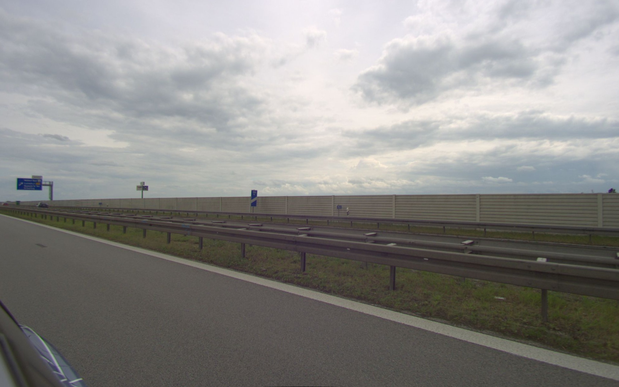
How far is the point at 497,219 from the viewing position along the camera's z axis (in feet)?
55.8

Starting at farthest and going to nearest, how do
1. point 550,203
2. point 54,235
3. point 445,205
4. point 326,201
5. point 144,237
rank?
1. point 326,201
2. point 445,205
3. point 550,203
4. point 54,235
5. point 144,237

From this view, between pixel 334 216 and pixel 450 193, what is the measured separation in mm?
7365

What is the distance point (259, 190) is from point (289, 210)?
392cm

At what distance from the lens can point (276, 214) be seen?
25784 millimetres

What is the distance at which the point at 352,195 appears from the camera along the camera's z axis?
23096 mm

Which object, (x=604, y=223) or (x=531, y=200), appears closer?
(x=604, y=223)

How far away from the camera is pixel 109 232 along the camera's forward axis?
14033 millimetres

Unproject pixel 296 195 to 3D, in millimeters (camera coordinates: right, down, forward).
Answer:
(-681, 288, 26828)

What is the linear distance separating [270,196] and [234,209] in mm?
5403

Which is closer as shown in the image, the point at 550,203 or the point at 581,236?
the point at 581,236

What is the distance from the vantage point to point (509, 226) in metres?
15.2

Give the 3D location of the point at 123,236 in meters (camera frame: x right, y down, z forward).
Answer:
(-6.89, 1.63, 12.22)

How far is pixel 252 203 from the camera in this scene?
29.6m

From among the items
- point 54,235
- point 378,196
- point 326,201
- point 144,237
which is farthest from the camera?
point 326,201

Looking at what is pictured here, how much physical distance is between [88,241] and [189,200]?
27.7 meters

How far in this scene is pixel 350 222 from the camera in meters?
22.9

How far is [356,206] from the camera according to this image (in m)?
22.9

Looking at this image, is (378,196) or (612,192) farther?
(378,196)

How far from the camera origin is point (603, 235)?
45.9 feet

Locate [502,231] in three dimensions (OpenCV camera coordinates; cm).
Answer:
(1032, 196, 1678)

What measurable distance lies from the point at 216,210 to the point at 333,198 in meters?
15.8

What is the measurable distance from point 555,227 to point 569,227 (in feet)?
1.59
